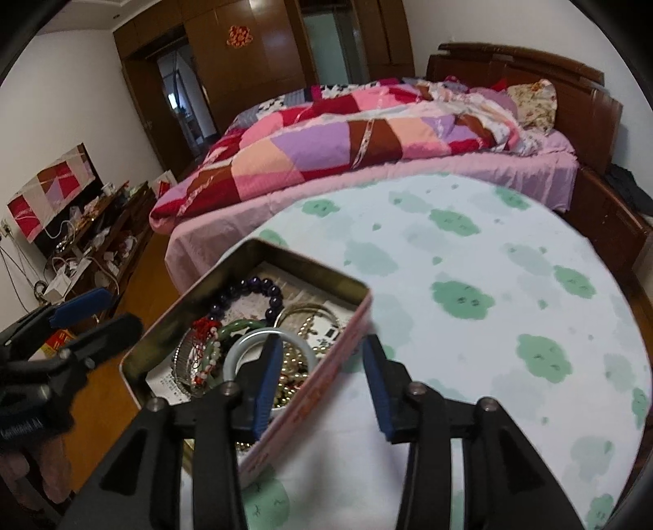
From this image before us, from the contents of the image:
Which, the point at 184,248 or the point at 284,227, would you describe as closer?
the point at 284,227

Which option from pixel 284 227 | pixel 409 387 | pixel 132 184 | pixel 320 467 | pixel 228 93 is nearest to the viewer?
pixel 409 387

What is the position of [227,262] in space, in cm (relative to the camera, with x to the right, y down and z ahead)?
(-9.5, -1.6, 24.9)

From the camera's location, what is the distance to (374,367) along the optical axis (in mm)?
95

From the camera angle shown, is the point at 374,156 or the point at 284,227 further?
the point at 374,156

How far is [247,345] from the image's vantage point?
18.8 centimetres

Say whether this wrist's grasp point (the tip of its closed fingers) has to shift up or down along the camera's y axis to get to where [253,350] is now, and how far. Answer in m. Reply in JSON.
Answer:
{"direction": "down", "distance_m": 0.024}

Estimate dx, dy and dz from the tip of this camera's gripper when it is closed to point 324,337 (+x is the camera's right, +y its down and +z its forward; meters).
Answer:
(0.004, 0.017, 0.090)

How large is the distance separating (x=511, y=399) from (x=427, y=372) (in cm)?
8.3

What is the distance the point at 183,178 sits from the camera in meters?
2.838

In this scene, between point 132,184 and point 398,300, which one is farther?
point 132,184

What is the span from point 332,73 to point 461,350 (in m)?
4.041

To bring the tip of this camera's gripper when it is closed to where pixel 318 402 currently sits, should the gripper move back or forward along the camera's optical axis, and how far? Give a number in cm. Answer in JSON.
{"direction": "forward", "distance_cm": 5.3}

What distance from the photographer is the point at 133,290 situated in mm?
1354

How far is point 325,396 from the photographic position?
186 millimetres

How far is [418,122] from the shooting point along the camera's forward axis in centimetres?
75.6

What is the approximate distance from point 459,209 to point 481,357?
21.1 centimetres

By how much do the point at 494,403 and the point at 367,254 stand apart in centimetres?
23.1

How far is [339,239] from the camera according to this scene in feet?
1.003

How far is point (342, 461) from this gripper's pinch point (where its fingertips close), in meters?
0.101

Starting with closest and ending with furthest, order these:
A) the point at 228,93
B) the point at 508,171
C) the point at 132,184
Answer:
the point at 508,171 → the point at 132,184 → the point at 228,93

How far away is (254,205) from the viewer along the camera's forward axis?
0.733 meters

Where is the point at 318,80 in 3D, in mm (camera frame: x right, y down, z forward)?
(-6, -2261, 2190)

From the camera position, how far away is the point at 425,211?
308 mm

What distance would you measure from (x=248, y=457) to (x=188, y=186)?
89.9 centimetres

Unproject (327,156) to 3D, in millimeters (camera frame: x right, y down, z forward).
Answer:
(28, -383, 720)

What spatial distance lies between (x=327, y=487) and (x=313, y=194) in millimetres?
719
